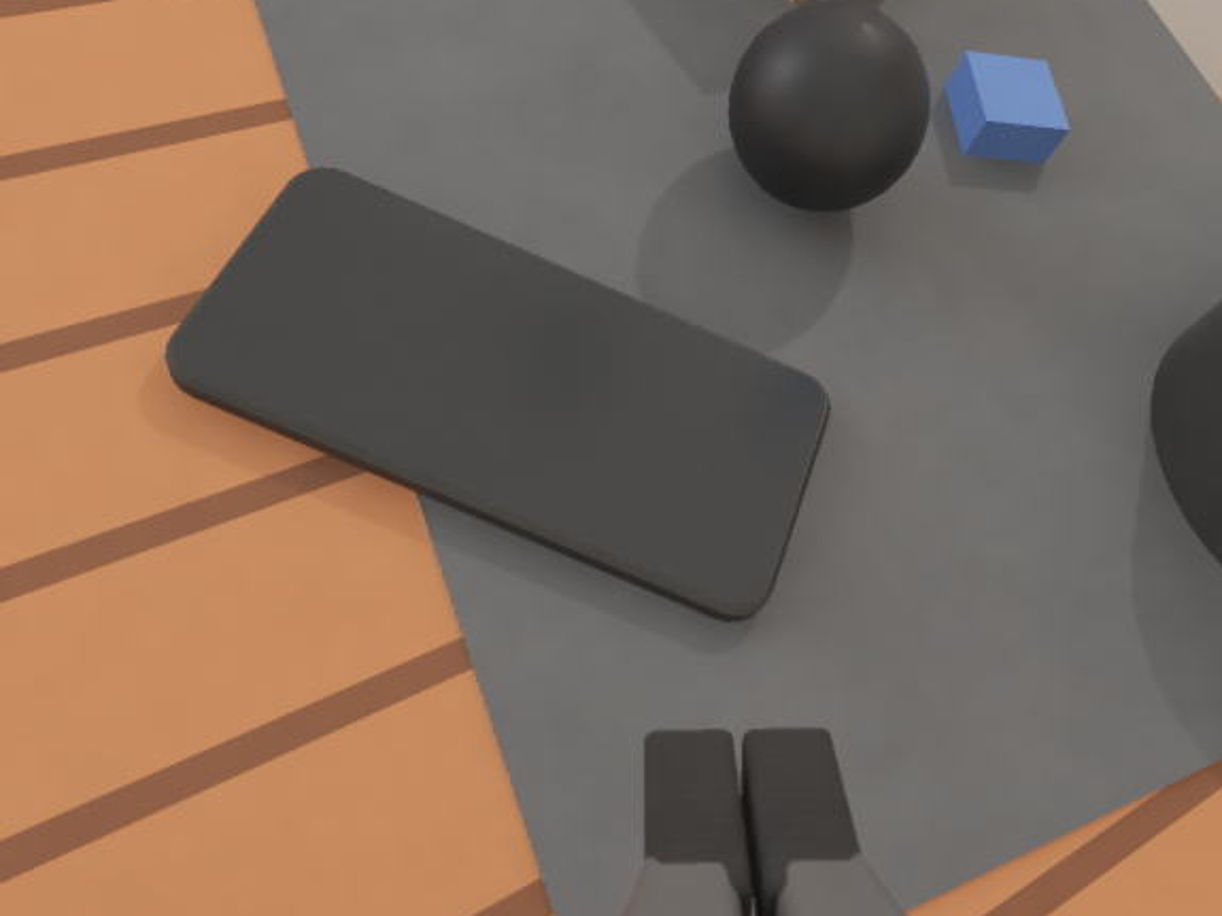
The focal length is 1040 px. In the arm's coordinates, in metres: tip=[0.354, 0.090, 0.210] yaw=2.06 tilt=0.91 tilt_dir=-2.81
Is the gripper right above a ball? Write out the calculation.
Ball: pixel (829, 105)
Where the gripper would land if lowered straight down: (587, 869)
Gap right in the image ≈ 0.051 m
Gap up in the image ≈ 0.181 m
Image right, in the arm's axes = (cos(yaw), sin(yaw)) = (cos(2.06), sin(2.06)) = (-0.470, 0.883)
Image up, in the arm's axes = (-sin(yaw), cos(yaw)) = (-0.883, -0.470)
Move = gap right × image right + gap up × image up = 0.051 × (-0.470, 0.883) + 0.181 × (-0.883, -0.470) = (-0.184, -0.040) m
Target = tip + move = (0.354, 0.090) + (-0.184, -0.040) = (0.170, 0.050) m
Distance to move = √((-0.184)² + (-0.040)²) = 0.188 m
Lined up (within 0.02 m)? 0.188 ≥ 0.02, so no
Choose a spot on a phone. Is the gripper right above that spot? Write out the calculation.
Phone: pixel (508, 392)
Where the gripper would land if lowered straight down: (587, 869)
Gap right in the image ≈ -0.024 m
Gap up in the image ≈ 0.109 m
Image right, in the arm's axes = (cos(yaw), sin(yaw)) = (cos(2.06), sin(2.06)) = (-0.470, 0.883)
Image up, in the arm's axes = (-sin(yaw), cos(yaw)) = (-0.883, -0.470)
Move = gap right × image right + gap up × image up = -0.024 × (-0.470, 0.883) + 0.109 × (-0.883, -0.470) = (-0.085, -0.072) m
Target = tip + move = (0.354, 0.090) + (-0.085, -0.072) = (0.269, 0.018) m
Distance to move = √((-0.085)² + (-0.072)²) = 0.111 m
Lined up (within 0.02 m)? 0.111 ≥ 0.02, so no
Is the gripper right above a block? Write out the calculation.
Block: pixel (1006, 107)
Where the gripper would land if lowered straight down: (587, 869)
Gap right in the image ≈ 0.128 m
Gap up in the image ≈ 0.230 m
Image right, in the arm's axes = (cos(yaw), sin(yaw)) = (cos(2.06), sin(2.06)) = (-0.470, 0.883)
Image up, in the arm's axes = (-sin(yaw), cos(yaw)) = (-0.883, -0.470)
Move = gap right × image right + gap up × image up = 0.128 × (-0.470, 0.883) + 0.230 × (-0.883, -0.470) = (-0.263, 0.005) m
Target = tip + move = (0.354, 0.090) + (-0.263, 0.005) = (0.091, 0.095) m
Distance to move = √((-0.263)² + 0.005²) = 0.263 m
Lined up (within 0.02 m)? 0.263 ≥ 0.02, so no
